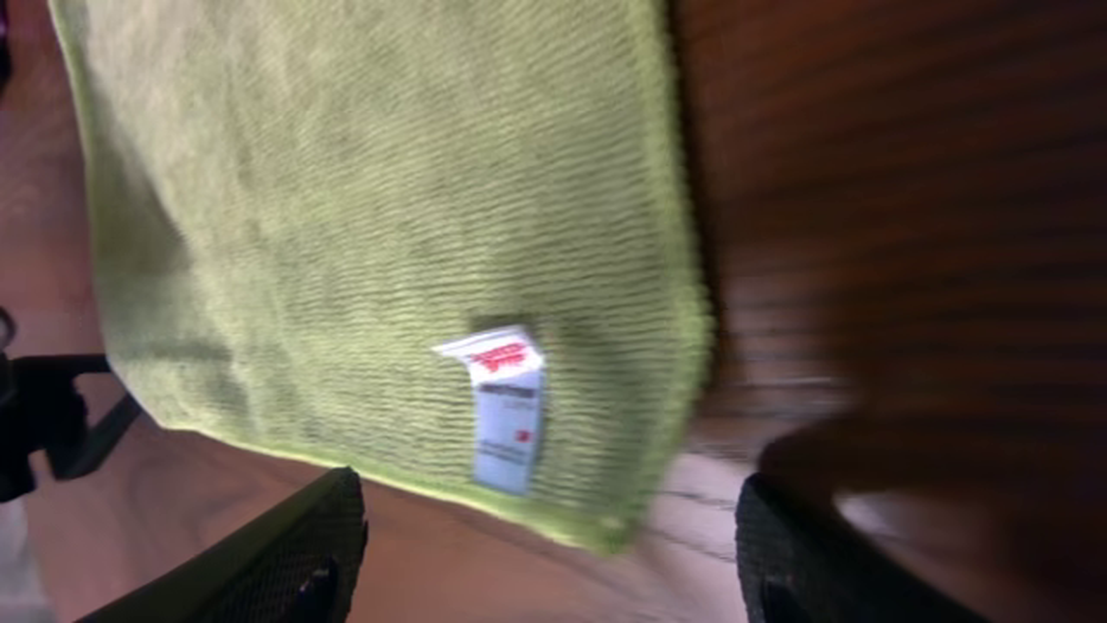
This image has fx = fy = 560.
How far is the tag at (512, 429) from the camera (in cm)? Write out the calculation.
Physical span ≈ 3.4 cm
Endpoints: (483, 332), (529, 486)
Span in pixels = √((529 - 483)² + (486 - 332)²) = 161 px
Distance = focal length · physical span / span in pixels = 560 · 3.4 / 161 = 11.8 cm
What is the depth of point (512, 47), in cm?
10.7
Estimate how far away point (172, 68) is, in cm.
21.0
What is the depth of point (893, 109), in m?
0.075
